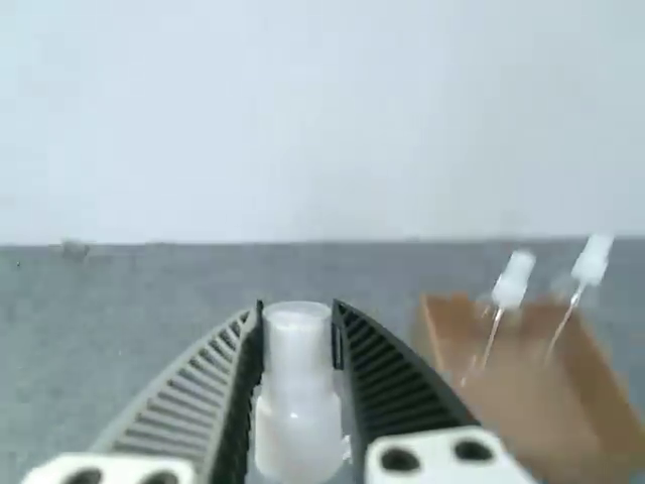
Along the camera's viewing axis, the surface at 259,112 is 45 cm out.
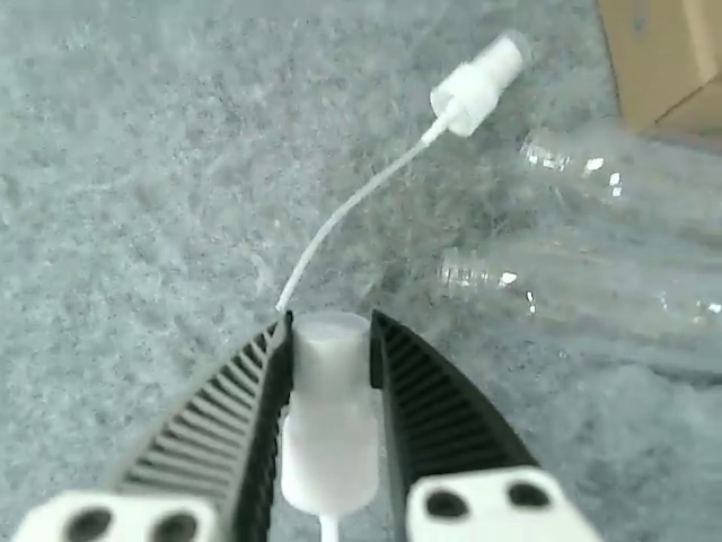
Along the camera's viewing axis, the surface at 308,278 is 20 cm out.
